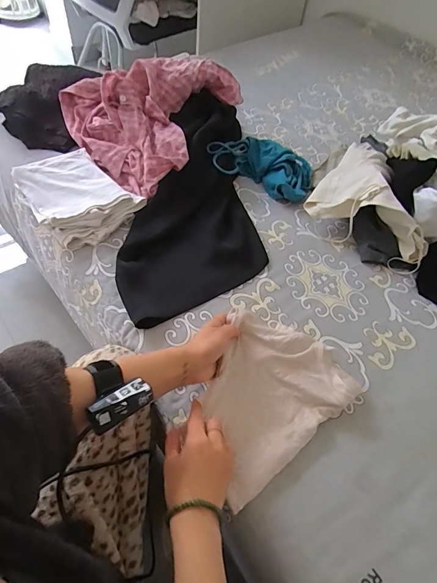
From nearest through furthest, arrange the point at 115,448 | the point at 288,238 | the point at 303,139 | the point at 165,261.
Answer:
the point at 115,448 → the point at 165,261 → the point at 288,238 → the point at 303,139

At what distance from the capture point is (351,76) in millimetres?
1192

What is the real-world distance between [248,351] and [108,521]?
11.98 inches

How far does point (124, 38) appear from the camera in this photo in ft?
4.72

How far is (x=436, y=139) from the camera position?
0.73 m

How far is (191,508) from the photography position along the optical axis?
15.27 inches

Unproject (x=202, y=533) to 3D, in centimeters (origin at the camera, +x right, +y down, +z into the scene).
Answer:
(-1.7, 24.9, 37.4)

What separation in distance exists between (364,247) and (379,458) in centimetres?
40.4

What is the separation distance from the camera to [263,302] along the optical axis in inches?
26.18

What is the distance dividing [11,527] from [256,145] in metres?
0.84

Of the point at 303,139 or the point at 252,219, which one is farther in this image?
the point at 303,139

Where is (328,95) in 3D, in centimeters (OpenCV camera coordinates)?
(34.6, -61.9, 114.8)

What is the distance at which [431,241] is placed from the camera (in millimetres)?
725

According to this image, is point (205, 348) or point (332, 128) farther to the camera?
point (332, 128)

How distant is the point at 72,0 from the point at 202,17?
21.07 inches

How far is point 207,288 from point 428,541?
1.564 feet

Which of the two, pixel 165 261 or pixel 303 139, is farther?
pixel 303 139

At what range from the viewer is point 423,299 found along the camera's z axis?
0.71m

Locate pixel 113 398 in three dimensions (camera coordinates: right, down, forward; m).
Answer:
(-0.113, 0.116, 0.394)

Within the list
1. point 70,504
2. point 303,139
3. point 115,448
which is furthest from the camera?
point 303,139

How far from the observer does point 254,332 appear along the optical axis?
22.60 inches

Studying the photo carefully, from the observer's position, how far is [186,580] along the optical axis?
344 millimetres

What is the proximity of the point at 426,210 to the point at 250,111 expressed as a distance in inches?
24.01
